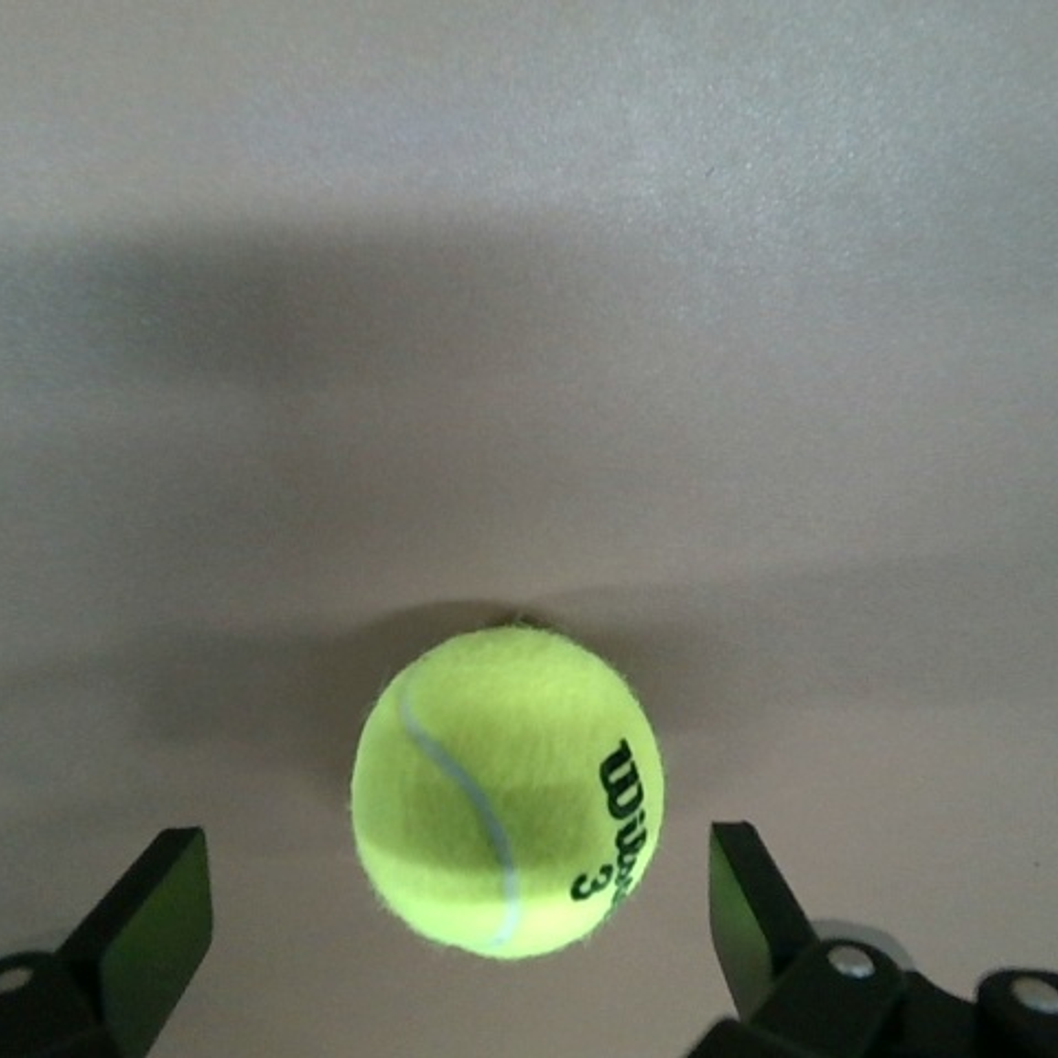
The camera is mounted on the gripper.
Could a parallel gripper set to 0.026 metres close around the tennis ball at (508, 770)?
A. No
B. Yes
A
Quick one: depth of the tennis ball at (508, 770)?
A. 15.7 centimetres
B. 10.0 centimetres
A
